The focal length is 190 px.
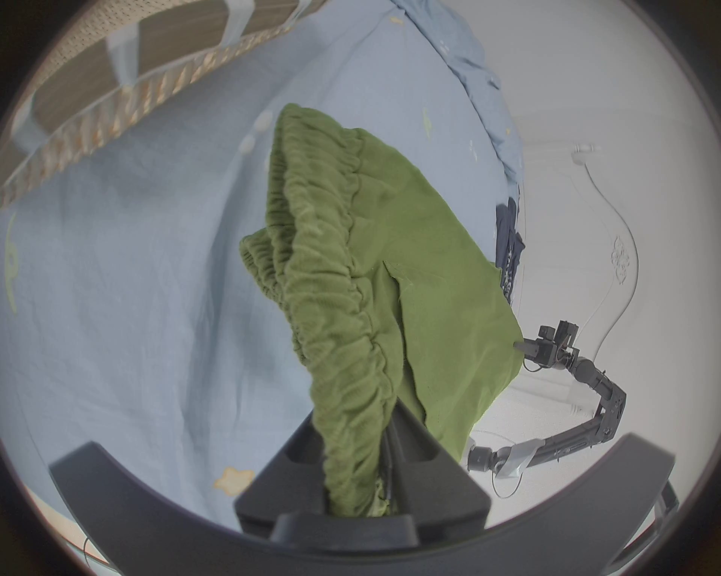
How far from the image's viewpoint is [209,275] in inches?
3.39

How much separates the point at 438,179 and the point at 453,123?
0.548 feet

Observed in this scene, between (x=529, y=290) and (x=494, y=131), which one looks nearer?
(x=494, y=131)

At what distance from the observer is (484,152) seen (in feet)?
1.303

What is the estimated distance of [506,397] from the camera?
0.722 meters

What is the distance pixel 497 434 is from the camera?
689 mm

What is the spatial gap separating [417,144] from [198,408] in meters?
0.316

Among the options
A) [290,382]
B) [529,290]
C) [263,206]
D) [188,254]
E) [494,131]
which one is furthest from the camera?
[529,290]

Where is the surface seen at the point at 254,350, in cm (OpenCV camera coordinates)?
(-6.5, 3.8, 10.7)

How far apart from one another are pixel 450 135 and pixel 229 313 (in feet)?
1.257

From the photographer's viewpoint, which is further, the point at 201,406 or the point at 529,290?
the point at 529,290

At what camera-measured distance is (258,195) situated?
0.319 feet

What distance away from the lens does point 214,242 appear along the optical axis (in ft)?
0.280

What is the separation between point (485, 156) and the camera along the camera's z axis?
1.328 feet

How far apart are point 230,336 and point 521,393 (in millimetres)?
1114

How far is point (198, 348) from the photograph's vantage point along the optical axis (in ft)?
0.276

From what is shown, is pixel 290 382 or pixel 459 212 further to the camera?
pixel 459 212

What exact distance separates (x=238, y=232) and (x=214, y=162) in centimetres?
4.2

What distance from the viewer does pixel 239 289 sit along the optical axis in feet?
0.322

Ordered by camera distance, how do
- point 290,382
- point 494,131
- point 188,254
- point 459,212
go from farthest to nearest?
point 494,131
point 459,212
point 290,382
point 188,254

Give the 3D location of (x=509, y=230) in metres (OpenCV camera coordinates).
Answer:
(0.548, -0.211, 0.590)

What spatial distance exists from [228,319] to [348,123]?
0.170 m

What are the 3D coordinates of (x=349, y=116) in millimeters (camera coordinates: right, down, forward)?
(-9, -144, 131)
